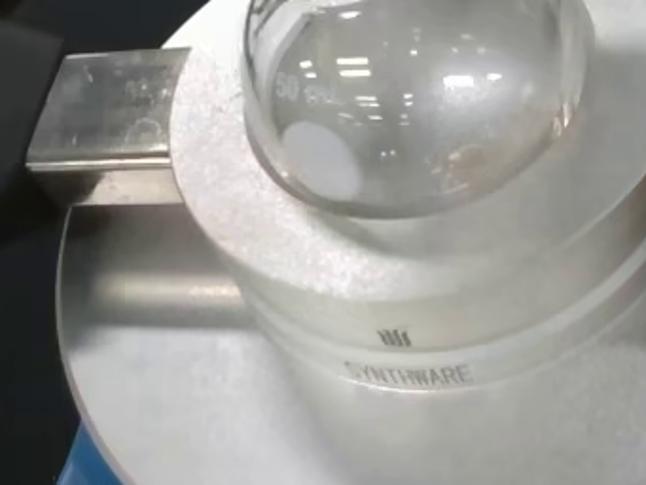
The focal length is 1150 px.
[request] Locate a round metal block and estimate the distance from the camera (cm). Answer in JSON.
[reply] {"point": [459, 400], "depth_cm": 18}
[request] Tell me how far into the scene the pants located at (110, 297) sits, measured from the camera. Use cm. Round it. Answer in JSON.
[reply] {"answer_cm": null}
